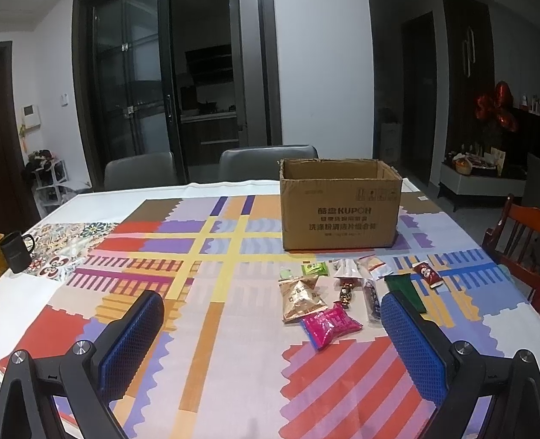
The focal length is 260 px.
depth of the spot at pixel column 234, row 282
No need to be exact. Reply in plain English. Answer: I'd estimate 46cm.
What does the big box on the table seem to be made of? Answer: It seems to be made of brown cardboard.
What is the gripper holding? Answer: Nothing
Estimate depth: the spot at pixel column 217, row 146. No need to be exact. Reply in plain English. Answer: I'd estimate 358cm.
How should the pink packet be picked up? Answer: Grip it gently by its edges so the wrapper and contents aren't crushed.
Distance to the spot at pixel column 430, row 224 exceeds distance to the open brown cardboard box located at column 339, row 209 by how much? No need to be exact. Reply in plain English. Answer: Something like 11cm.
